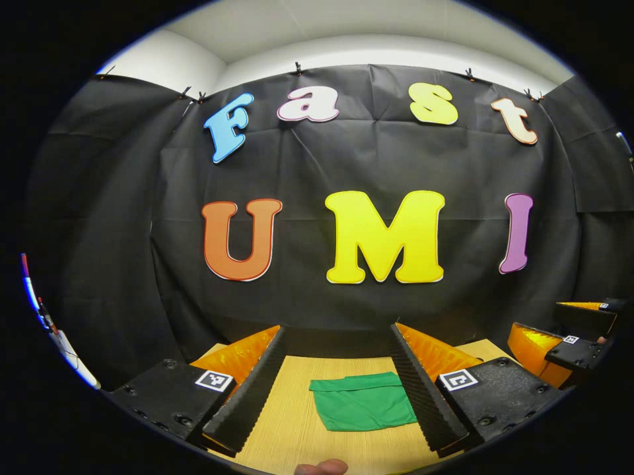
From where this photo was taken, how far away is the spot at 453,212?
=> 556 millimetres or so.
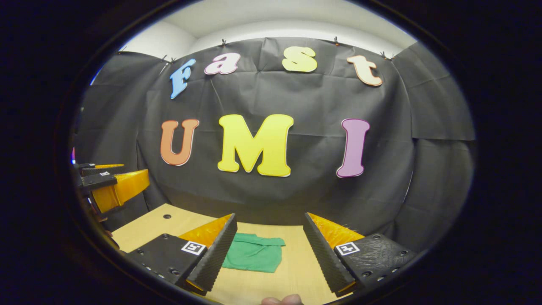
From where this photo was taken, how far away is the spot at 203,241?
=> 74 millimetres or so.
